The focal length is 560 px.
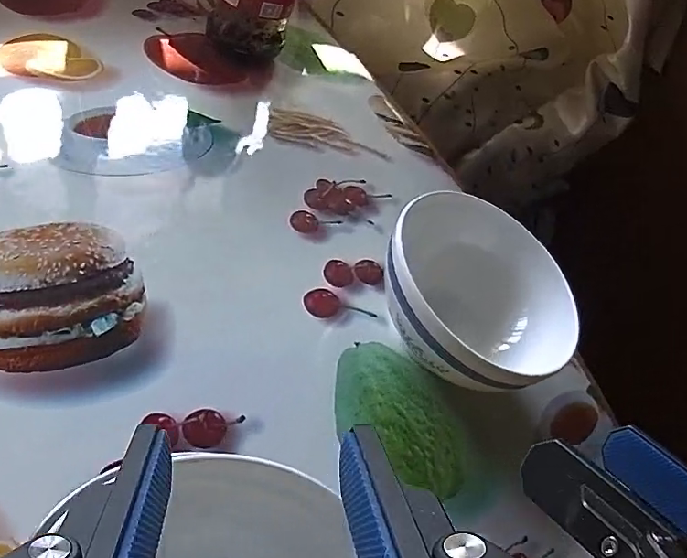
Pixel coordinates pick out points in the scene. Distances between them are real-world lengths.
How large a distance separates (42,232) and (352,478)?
0.720 ft

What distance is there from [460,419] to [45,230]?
23.6cm

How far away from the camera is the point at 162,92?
35.7 cm

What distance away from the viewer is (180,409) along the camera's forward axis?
0.749 feet

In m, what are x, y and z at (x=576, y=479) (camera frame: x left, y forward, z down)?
(-0.063, 0.133, 0.051)

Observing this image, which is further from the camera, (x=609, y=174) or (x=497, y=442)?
(x=609, y=174)

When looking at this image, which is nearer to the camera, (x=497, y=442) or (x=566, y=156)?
(x=497, y=442)

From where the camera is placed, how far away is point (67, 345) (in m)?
0.222

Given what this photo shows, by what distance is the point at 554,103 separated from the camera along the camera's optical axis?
2.007 ft

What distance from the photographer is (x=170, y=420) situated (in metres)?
0.223

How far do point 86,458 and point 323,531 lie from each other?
105 mm

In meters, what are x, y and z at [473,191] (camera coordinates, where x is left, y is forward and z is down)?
(-0.151, 0.632, -0.100)

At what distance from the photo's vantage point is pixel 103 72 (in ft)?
1.142

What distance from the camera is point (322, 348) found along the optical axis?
0.279 meters

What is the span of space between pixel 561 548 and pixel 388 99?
0.376m

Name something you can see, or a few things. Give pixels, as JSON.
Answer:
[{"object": "blue band", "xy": [436, 348]}]

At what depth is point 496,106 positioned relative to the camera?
2.043 ft

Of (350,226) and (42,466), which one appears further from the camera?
(350,226)
